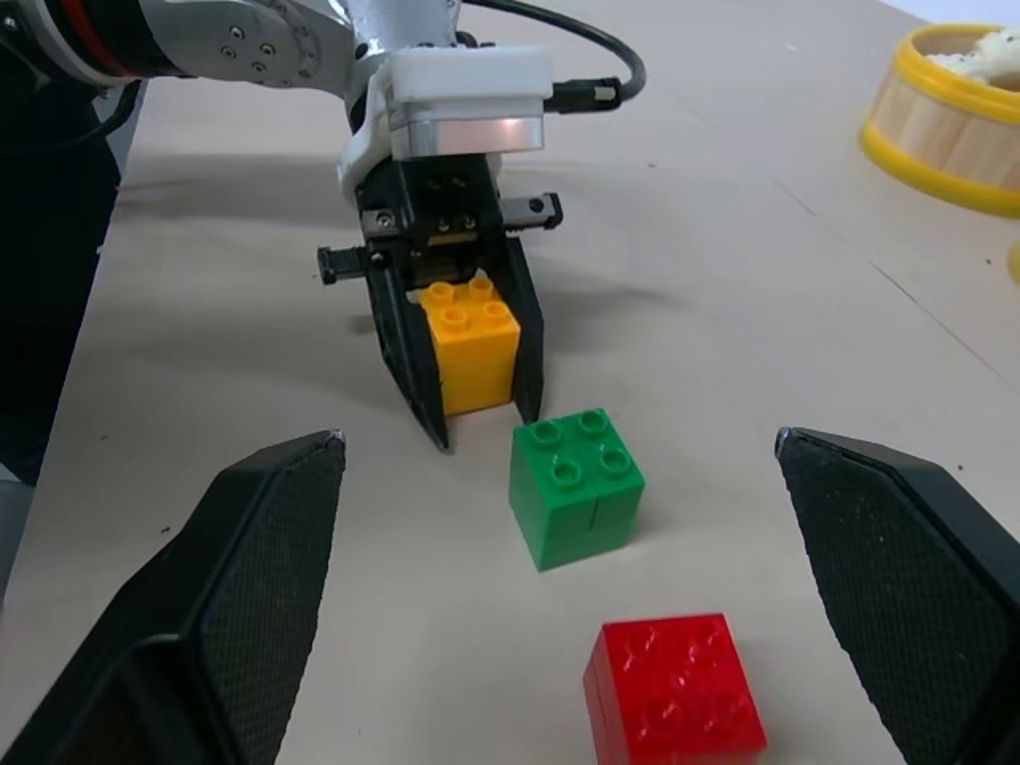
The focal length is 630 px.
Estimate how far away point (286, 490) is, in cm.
7.6
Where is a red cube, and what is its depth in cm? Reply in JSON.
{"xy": [673, 690], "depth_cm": 14.1}
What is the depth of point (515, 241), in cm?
24.2
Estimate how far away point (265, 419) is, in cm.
23.1
